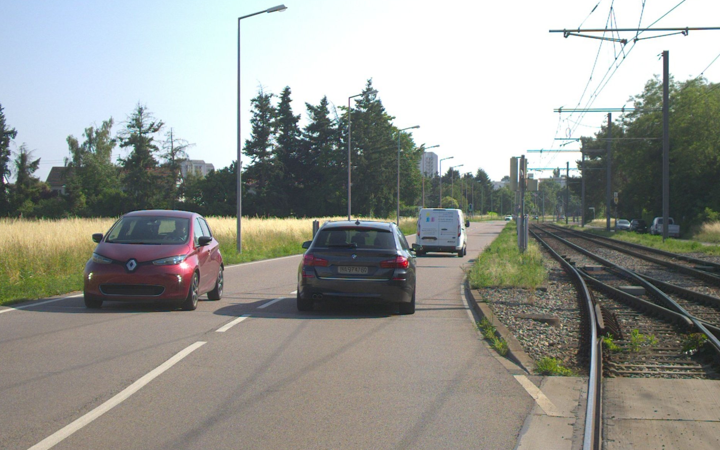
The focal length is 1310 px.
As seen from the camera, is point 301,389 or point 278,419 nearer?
point 278,419

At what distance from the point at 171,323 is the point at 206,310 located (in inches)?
107

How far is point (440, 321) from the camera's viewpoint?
19.4 metres

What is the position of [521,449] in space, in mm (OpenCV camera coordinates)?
(1056, 1459, 8572)

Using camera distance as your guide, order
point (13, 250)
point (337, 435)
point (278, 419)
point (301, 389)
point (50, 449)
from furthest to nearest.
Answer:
point (13, 250), point (301, 389), point (278, 419), point (337, 435), point (50, 449)

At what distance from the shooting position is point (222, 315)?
19243 millimetres

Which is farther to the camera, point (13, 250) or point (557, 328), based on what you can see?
point (13, 250)

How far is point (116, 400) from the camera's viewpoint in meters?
10.3

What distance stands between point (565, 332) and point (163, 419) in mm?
10408

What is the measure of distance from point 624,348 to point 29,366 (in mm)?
7798

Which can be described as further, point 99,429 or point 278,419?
point 278,419

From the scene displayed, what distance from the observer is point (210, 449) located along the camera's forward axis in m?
8.26

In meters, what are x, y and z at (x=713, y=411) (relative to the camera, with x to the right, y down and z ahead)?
(2.78, 1.46, 10.33)

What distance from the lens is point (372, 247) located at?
19395mm

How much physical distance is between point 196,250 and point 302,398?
1055 cm

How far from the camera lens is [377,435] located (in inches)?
354

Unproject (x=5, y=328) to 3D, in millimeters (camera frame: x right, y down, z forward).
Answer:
(-4374, 1265, 16148)

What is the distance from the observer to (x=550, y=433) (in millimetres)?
9256

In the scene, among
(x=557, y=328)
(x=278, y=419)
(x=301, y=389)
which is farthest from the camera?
(x=557, y=328)

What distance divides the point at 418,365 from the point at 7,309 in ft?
26.7

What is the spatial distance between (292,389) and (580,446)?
10.4ft

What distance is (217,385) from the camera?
11443 millimetres

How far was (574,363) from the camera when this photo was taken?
14.9m
